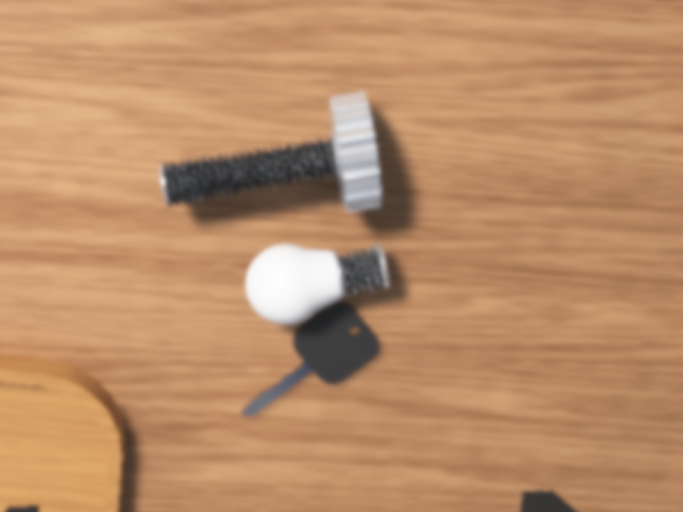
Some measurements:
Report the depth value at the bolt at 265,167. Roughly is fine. 0.36 m
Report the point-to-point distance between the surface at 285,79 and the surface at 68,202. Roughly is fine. 0.09 m
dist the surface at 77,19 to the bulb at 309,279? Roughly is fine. 0.12 m
